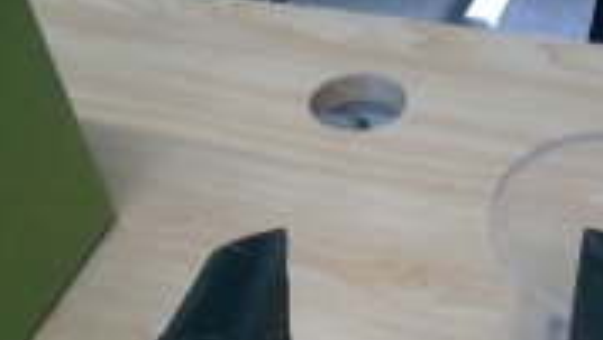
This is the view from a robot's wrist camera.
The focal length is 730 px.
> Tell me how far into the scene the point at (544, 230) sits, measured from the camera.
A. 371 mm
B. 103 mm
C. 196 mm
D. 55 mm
C
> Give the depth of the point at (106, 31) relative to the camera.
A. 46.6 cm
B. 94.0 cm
A
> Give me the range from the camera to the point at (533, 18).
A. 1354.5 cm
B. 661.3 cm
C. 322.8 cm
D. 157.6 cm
D
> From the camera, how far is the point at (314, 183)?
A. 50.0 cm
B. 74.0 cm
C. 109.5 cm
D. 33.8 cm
D
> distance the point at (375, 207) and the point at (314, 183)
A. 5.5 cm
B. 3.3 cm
B
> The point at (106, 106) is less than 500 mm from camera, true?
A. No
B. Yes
B
